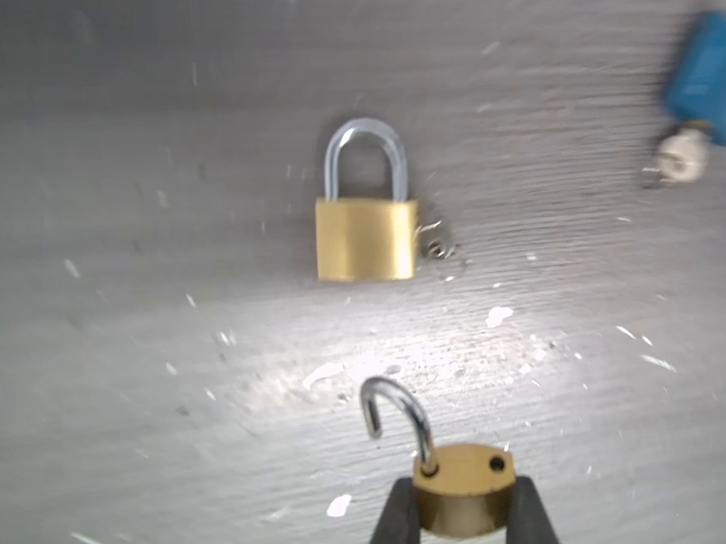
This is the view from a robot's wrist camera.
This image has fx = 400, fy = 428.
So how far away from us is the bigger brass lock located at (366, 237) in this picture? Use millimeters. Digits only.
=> 147
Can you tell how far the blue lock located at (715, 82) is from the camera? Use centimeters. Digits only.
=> 12.7
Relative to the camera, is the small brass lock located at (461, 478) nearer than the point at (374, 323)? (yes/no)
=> yes
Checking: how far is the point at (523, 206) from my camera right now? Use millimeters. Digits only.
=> 153
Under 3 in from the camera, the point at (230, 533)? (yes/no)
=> no
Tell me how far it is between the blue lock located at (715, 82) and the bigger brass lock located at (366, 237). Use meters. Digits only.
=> 0.145
